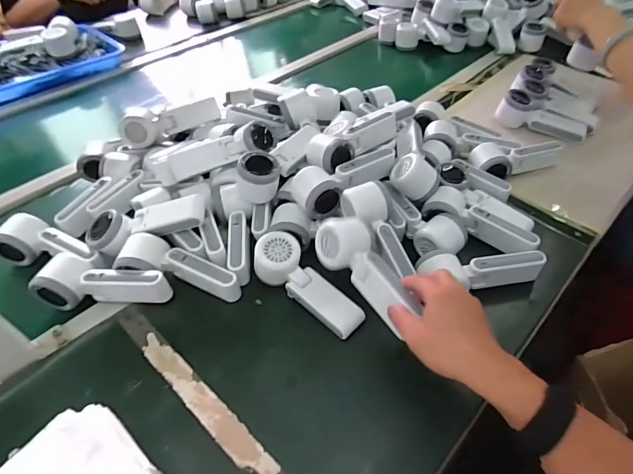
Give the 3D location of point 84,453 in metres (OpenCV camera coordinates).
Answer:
(-0.199, 0.189, 0.380)

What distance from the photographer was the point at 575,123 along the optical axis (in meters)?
0.724

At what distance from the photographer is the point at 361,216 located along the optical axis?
52.3cm

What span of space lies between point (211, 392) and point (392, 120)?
1.565 ft

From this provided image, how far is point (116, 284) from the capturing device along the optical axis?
543 mm

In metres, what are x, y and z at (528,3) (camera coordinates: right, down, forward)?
(0.524, -0.577, 0.969)

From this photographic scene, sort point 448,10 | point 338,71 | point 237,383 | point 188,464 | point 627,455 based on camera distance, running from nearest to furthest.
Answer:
point 627,455 → point 188,464 → point 237,383 → point 448,10 → point 338,71

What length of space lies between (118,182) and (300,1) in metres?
0.984

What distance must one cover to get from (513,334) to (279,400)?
297 millimetres

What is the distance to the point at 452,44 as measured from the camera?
0.998 m

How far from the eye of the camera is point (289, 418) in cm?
43.8

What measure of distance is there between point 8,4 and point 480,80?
1471 mm

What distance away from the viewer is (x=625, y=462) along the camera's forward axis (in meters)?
0.307

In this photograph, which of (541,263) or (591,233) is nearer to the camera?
(541,263)

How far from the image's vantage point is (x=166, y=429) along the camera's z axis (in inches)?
17.47

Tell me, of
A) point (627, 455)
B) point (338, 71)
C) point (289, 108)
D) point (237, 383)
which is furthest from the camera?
point (338, 71)

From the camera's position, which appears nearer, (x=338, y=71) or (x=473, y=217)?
(x=473, y=217)

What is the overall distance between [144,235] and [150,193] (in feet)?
0.319

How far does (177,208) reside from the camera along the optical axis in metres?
0.572

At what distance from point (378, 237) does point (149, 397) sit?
318 mm

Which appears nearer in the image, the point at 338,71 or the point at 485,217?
the point at 485,217

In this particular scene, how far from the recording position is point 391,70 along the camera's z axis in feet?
3.781

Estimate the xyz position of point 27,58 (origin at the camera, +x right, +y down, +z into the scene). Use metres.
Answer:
(-0.678, -0.423, 1.051)
